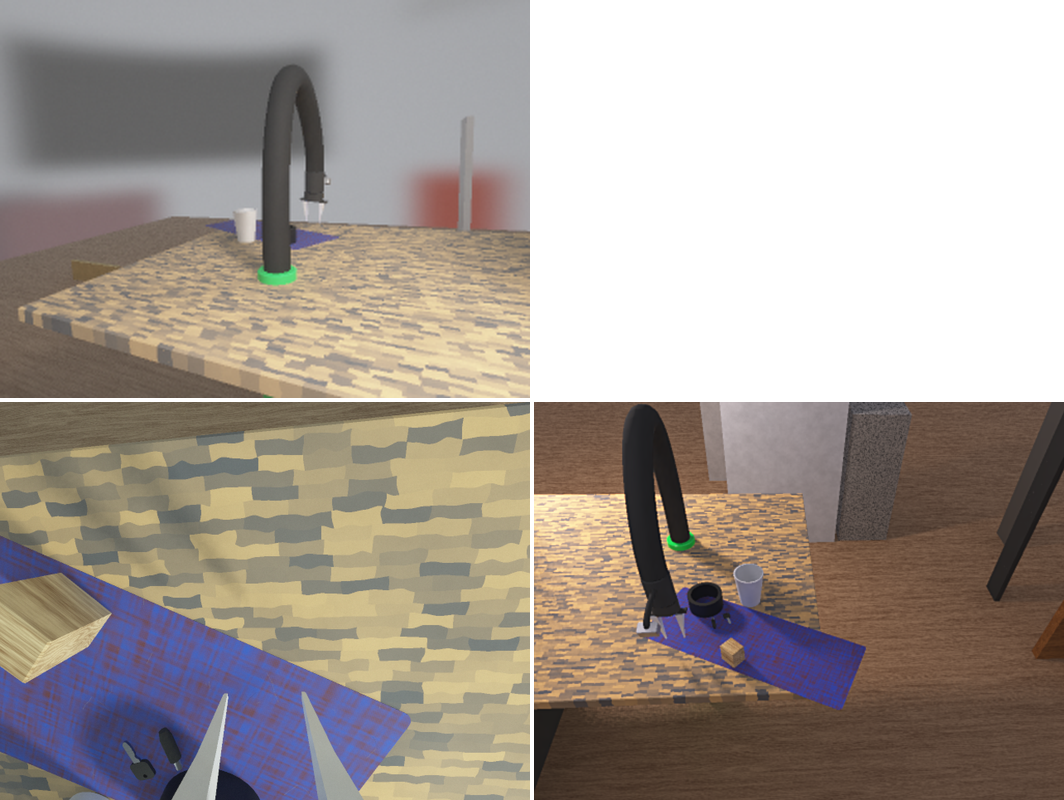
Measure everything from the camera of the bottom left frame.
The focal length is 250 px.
1. depth check: the plug at x=170, y=747 vs the block at x=44, y=624, which is farther
The plug
2. More than 14 in between the camera and the key at x=139, y=764?
No
3. Given pixel x=113, y=611 and pixel x=305, y=490, return the one farther from the camera.
Pixel x=113, y=611
4. Depth-wise, pixel x=441, y=759 or pixel x=334, y=416: which comes first?
Pixel x=441, y=759
5. What's the depth to pixel x=167, y=706?
8.2 in
6. What is the distance between the camera and pixel x=497, y=541?
5.9 in
